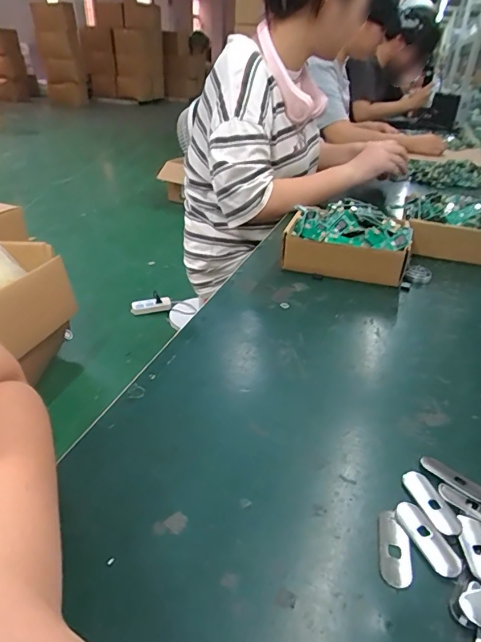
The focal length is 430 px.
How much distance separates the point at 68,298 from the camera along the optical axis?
58.17 inches

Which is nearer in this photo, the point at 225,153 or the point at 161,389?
the point at 161,389

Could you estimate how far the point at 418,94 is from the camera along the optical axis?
6.766ft

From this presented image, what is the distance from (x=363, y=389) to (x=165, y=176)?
257.9 centimetres

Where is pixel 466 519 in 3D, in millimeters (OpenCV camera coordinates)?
(150, 131, 288)

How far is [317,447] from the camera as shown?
345mm

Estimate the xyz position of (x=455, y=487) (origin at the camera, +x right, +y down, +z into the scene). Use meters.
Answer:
(0.153, 0.119, 0.309)

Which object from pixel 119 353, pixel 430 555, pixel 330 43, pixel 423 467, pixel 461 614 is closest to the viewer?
pixel 461 614

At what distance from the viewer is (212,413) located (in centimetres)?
37.9

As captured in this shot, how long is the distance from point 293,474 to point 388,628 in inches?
4.31

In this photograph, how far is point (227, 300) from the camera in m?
0.54

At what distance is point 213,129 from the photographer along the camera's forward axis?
2.712ft

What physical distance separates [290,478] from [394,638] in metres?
0.11

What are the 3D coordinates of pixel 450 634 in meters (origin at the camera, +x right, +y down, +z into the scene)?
(0.113, 0.168, 0.233)

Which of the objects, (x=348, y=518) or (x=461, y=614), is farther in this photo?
(x=348, y=518)

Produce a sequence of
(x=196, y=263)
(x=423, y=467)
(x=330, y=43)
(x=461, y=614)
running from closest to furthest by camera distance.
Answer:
(x=461, y=614), (x=423, y=467), (x=330, y=43), (x=196, y=263)

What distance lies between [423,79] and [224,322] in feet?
6.49

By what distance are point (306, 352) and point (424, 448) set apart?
0.15 m

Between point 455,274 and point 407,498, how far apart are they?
1.364ft

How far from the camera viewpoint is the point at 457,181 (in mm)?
1020

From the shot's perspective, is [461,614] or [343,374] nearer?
[461,614]

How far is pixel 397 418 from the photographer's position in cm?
37.3

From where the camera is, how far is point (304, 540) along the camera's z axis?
0.915 feet
